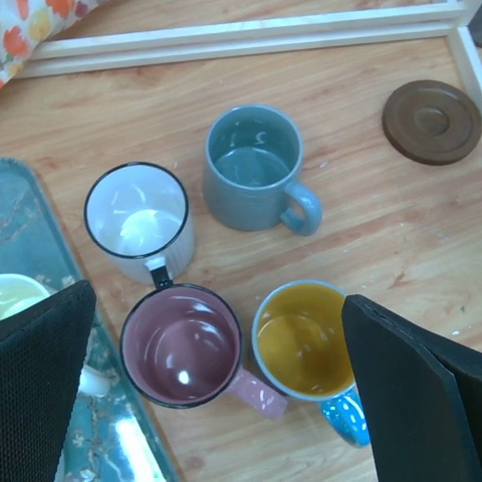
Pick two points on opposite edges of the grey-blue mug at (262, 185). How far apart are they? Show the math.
Physical size ≈ 12.0 cm
Edges: (259, 229), (269, 106)
Size in pixels = √((269 − 259)² + (229 − 106)²) = 123 px
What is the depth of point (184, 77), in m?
0.53
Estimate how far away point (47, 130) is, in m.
0.51
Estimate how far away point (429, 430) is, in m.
0.09
